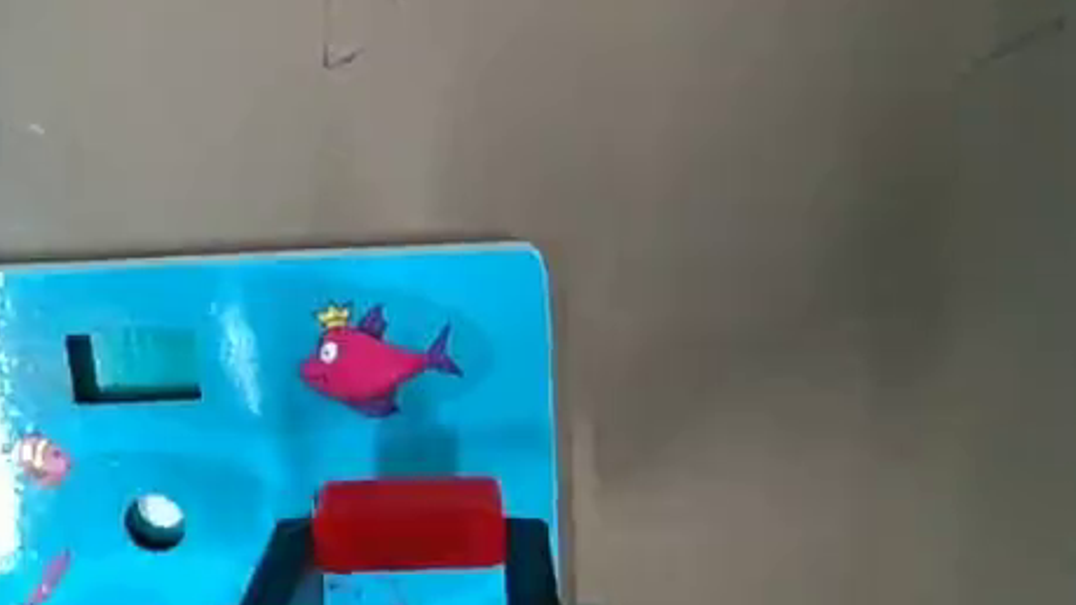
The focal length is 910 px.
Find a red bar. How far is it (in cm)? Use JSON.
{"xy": [373, 524], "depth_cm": 14.7}
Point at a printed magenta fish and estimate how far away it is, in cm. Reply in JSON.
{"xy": [357, 366], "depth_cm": 17.5}
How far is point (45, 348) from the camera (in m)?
0.176
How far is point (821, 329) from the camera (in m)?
0.178
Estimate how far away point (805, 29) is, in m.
0.167
